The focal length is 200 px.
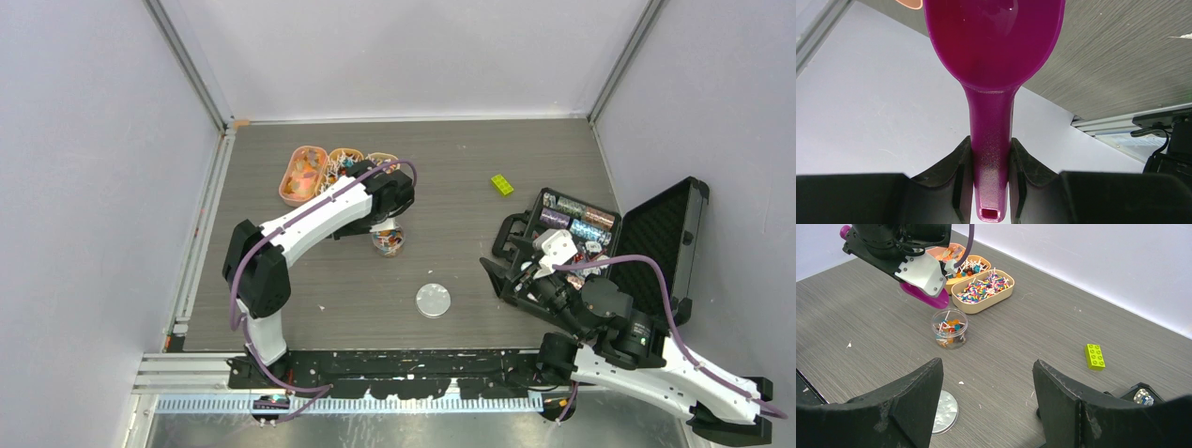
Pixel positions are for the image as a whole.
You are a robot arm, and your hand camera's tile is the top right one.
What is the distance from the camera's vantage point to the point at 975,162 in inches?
4.71

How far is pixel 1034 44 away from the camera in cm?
8.9

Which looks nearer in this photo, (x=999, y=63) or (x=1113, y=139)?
(x=999, y=63)

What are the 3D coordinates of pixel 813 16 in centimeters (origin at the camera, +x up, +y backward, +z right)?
(24.0, -49.6, -44.6)

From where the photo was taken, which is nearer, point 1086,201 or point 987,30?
point 1086,201

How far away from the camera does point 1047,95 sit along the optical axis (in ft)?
1.59

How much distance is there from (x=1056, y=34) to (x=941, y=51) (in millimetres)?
52

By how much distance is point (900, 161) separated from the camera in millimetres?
509

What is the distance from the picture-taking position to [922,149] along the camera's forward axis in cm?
52.2

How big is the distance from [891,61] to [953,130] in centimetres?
25.0

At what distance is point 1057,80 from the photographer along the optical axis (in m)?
0.40

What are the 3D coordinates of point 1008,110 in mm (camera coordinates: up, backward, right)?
(1, -104, 8)

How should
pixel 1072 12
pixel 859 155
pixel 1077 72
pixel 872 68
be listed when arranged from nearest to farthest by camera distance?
pixel 1072 12 < pixel 1077 72 < pixel 859 155 < pixel 872 68

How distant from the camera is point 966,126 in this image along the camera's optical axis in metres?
0.55

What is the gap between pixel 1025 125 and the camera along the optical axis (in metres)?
0.58

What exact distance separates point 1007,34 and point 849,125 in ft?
1.83

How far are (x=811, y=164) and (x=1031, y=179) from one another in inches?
24.27
